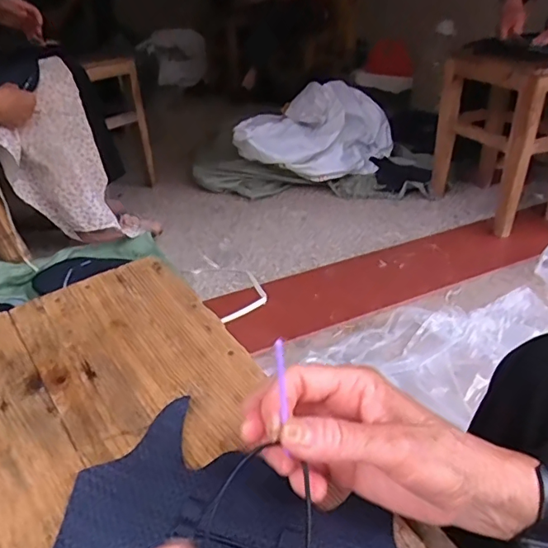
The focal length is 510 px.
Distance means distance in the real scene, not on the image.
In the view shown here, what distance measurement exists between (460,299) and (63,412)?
958 millimetres

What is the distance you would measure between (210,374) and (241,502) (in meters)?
0.109

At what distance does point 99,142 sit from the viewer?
1.181 m

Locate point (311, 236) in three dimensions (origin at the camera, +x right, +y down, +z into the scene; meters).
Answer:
(0.099, -0.099, 1.333)

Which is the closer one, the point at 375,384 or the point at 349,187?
the point at 375,384

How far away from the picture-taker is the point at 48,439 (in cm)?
35.2

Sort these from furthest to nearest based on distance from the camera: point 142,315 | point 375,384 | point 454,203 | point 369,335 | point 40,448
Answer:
point 454,203 → point 369,335 → point 142,315 → point 40,448 → point 375,384

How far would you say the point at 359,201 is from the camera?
149.9 centimetres

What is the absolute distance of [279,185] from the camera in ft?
5.253

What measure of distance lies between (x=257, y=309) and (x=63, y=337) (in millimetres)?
651

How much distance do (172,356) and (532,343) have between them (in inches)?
11.99

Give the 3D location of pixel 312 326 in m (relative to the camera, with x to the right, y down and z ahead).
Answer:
(0.078, 0.106, 1.026)

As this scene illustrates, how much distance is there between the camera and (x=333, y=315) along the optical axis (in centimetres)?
106.6

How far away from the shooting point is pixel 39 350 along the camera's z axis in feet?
1.356

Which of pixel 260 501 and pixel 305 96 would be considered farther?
pixel 305 96

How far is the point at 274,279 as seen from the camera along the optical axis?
1.191 metres

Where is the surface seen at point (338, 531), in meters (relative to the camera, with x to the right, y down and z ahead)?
(0.039, 0.154, 0.304)

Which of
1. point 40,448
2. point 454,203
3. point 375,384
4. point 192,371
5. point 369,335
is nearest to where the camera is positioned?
point 375,384

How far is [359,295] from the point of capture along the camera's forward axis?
113.6 cm

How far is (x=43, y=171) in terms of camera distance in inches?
42.65

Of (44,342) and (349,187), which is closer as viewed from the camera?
(44,342)

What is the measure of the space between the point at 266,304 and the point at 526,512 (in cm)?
81.5

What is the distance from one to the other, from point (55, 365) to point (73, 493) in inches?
4.55
